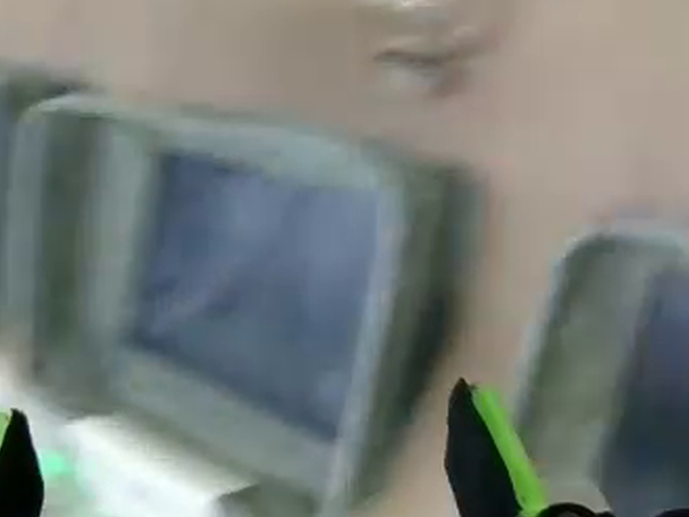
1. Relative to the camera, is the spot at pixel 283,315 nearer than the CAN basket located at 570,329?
no
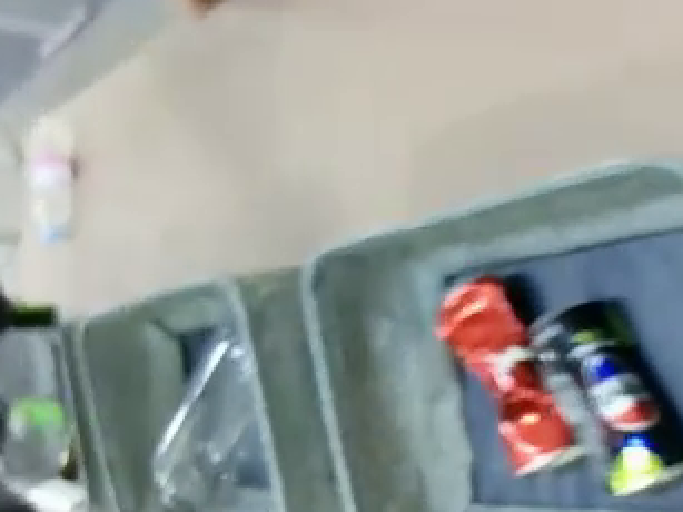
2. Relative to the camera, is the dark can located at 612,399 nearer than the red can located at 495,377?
yes
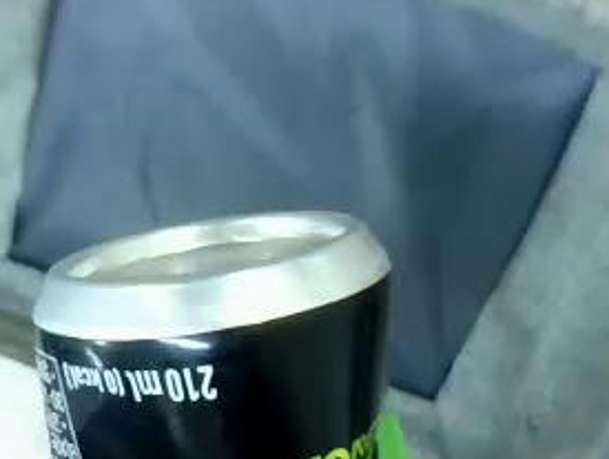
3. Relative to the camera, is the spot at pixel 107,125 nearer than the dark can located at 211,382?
no
